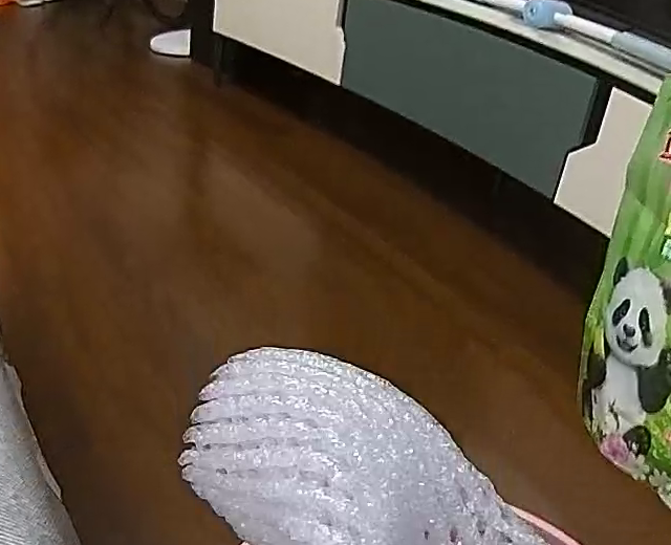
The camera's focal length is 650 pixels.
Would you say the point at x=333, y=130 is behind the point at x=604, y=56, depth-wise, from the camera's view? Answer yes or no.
Yes
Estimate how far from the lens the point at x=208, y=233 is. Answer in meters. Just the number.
1.133
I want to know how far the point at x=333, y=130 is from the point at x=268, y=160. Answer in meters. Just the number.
0.245
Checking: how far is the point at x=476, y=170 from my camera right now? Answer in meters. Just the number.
1.422
